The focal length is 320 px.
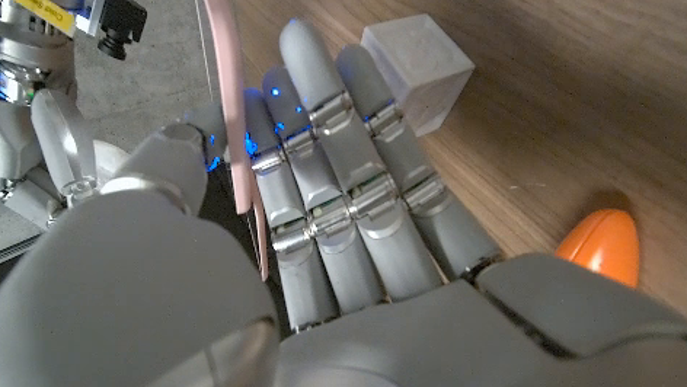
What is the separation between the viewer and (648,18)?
0.151 metres

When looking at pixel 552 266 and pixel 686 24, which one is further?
pixel 686 24

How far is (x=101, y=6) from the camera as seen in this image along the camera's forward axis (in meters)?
0.234

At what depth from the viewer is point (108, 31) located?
0.243 metres

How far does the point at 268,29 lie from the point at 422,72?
1.266 feet

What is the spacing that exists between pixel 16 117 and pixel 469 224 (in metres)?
0.286

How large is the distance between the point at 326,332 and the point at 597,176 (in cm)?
17.8

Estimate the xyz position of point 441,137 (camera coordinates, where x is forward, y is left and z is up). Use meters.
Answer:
(0.266, -0.075, 0.039)

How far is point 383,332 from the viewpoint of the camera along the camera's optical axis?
0.212ft

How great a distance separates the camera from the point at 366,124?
11.2 cm

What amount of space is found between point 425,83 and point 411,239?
142 mm

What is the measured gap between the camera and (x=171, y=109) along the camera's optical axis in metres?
0.881

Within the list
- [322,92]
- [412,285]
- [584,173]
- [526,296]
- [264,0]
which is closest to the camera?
[526,296]

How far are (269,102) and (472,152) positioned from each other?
0.172m

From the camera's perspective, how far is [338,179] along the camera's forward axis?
0.103 meters

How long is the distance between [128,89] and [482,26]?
868 mm

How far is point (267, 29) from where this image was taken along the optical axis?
0.524 meters

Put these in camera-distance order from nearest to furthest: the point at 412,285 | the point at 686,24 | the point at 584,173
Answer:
1. the point at 412,285
2. the point at 686,24
3. the point at 584,173

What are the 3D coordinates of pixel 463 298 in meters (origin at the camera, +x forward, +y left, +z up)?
(0.068, -0.025, -0.020)

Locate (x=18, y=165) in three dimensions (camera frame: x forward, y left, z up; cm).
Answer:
(21.5, 23.1, 1.9)

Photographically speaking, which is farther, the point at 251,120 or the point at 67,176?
the point at 67,176

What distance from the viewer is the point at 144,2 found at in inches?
28.58

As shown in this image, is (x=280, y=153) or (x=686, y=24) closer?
(x=280, y=153)
